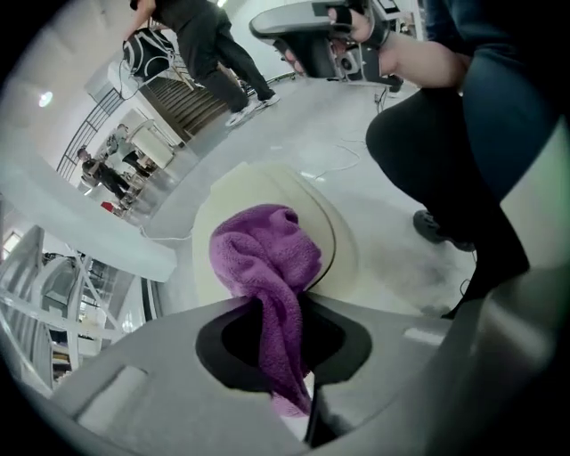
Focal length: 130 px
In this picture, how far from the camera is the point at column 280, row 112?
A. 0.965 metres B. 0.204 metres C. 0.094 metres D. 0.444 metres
A
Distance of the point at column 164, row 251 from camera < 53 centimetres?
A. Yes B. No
B
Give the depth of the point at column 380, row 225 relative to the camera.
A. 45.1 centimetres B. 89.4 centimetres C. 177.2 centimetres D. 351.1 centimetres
A
